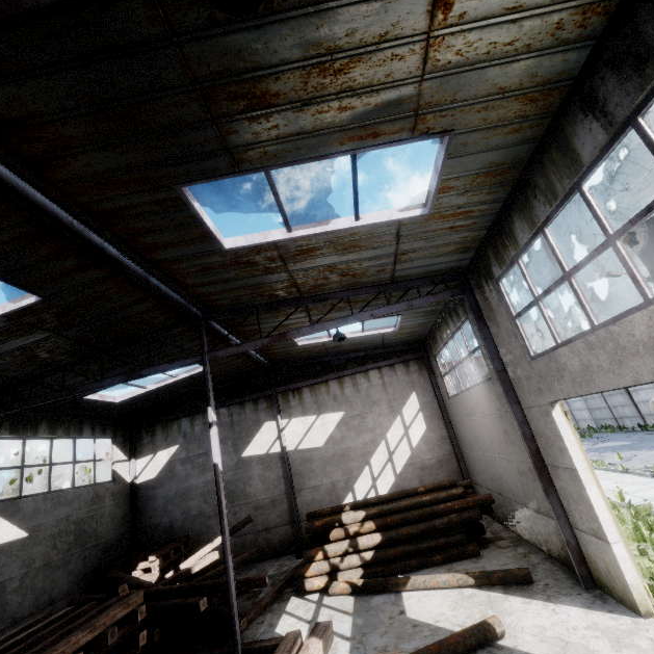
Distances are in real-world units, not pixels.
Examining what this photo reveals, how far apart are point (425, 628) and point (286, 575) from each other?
20.5 ft

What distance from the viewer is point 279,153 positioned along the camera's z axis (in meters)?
5.07

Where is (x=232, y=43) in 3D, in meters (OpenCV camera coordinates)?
(-1.03, -3.10, 3.64)

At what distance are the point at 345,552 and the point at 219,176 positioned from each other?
440 inches

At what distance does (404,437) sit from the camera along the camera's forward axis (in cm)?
1589

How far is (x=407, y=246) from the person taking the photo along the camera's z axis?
26.5 ft

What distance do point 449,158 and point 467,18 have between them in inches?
80.8

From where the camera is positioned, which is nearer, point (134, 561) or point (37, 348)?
point (37, 348)

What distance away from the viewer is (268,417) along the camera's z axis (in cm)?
1693

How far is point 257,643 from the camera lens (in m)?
7.71

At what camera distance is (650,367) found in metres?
4.50

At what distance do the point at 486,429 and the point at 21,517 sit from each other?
52.7 feet

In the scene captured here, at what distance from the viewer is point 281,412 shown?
55.6ft

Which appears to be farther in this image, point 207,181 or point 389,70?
point 207,181

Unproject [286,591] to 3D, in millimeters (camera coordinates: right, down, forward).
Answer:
(-1340, 8753, 11005)

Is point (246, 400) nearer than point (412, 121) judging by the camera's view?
No

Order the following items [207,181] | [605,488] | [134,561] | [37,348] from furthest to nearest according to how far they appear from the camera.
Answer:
[605,488] > [134,561] > [37,348] > [207,181]

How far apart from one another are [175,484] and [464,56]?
1900cm

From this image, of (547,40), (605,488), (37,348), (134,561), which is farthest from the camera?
(605,488)

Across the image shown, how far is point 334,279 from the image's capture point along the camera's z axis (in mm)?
9229

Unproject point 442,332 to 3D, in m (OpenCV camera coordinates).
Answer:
(4.64, 0.21, 13.38)

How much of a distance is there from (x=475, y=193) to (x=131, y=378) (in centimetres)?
1026

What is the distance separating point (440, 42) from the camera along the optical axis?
153 inches
